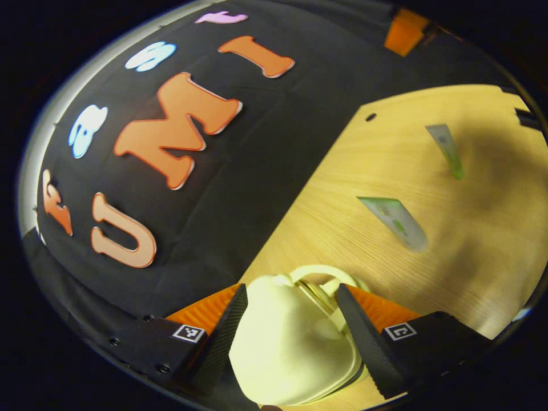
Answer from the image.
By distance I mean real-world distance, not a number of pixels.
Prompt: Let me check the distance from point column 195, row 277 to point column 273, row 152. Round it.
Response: 64 cm

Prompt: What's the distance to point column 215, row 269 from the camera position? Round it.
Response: 69 cm

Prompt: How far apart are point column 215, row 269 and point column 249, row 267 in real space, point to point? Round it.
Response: 14 cm

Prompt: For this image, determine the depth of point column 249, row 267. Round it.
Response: 71 cm

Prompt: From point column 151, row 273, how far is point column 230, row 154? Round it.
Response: 63 cm

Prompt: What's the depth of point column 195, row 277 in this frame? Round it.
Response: 66 cm

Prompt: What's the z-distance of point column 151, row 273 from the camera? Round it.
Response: 60 cm

